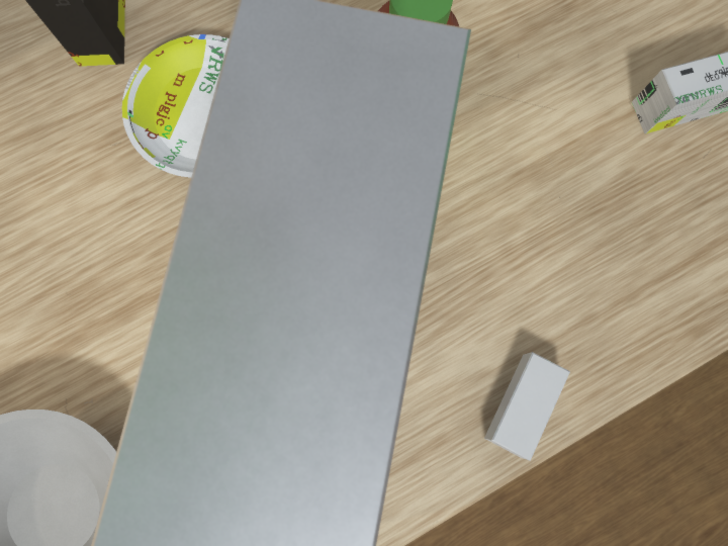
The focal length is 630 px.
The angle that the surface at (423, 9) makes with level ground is 0 deg.
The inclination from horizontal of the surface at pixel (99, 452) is 52 deg.
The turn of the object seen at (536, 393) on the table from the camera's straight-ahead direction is 23 deg.
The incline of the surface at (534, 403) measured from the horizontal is 0 deg.
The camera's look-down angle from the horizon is 78 deg.
